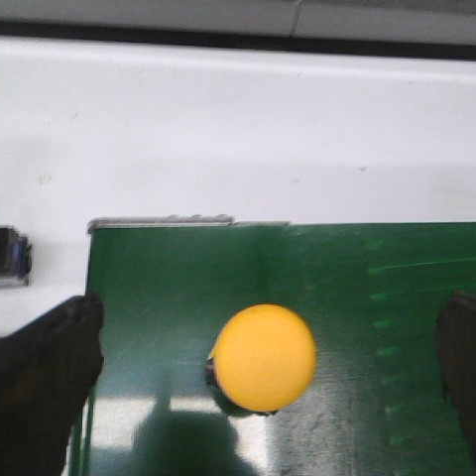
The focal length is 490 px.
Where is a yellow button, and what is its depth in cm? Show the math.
Position in the image: (264, 352)
Endpoints: (217, 381), (312, 334)
Apparent span = √((312 - 217)² + (381 - 334)²) = 106 px
True span ≈ 4.4 cm
Distance from the camera = focal length · true span / apparent span = 490 · 4.4 / 106 = 20.3 cm
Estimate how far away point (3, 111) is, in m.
0.353
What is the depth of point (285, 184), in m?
0.359
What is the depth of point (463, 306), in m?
0.096
